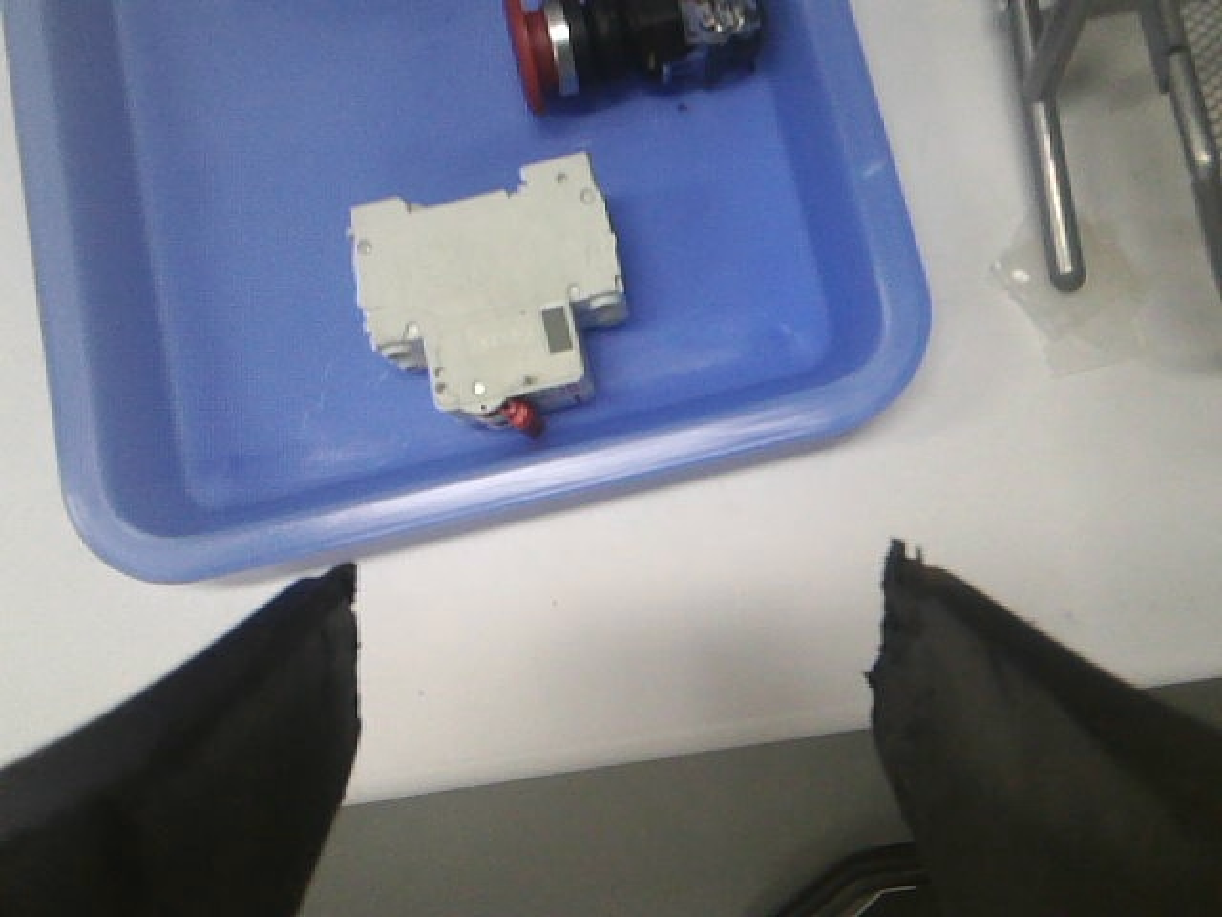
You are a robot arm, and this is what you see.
**Question:** How far off is the white block at (487, 287) from whoever took this picture? A rough figure will do.
**Answer:** 0.27 m

**Question:** Wider than 0.1 m? I mean the white block at (487, 287).
**Answer:** no

